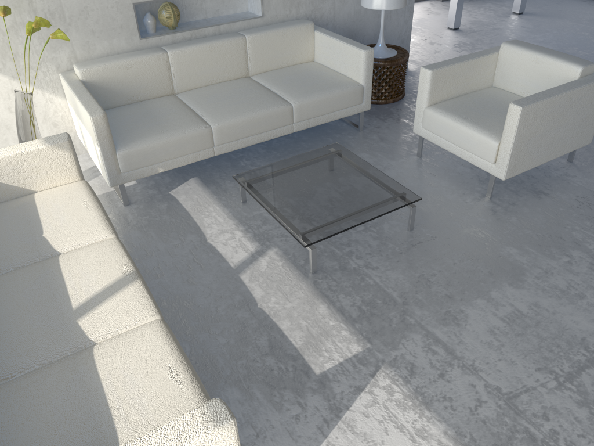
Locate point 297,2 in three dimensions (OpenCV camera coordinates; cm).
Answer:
(1, -167, 389)

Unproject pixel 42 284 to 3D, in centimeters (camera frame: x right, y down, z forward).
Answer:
(-96, 23, 195)

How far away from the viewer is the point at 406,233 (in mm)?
2770

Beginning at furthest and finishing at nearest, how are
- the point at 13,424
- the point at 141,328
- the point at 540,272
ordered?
the point at 540,272 > the point at 141,328 > the point at 13,424

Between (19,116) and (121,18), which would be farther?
(121,18)

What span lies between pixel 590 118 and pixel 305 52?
1.98 metres

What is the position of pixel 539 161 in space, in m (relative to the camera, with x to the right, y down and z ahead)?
(1.40, -0.35, 2.97)

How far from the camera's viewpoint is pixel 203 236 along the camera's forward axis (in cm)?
280

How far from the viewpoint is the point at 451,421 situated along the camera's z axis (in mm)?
1860

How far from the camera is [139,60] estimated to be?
3248 millimetres

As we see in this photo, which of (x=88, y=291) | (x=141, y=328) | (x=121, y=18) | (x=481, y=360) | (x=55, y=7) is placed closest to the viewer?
(x=141, y=328)

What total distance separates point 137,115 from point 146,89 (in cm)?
27

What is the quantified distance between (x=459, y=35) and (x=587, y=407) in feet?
15.2

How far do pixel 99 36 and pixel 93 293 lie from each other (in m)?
2.06

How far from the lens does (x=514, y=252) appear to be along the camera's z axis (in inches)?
103

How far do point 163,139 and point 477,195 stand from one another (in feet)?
6.10

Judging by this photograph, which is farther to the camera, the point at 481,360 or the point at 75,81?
the point at 75,81

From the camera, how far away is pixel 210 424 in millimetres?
1219

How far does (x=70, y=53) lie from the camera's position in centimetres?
324

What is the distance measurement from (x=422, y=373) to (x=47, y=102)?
2811 mm

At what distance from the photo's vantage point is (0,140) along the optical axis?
327cm

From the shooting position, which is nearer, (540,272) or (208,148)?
(540,272)

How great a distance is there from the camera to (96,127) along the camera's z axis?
272 centimetres
